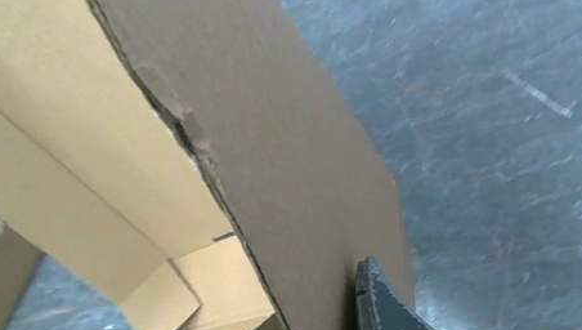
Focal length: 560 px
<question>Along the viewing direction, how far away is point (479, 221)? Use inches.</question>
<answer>It's roughly 13.3 inches from the lens.</answer>
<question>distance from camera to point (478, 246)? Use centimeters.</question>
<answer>32.9 centimeters, roughly.</answer>
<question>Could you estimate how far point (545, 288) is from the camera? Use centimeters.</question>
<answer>Estimated at 29.0 centimeters.</answer>
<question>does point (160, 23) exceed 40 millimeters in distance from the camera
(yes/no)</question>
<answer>Yes.</answer>
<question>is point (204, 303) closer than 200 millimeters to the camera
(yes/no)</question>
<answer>No.</answer>
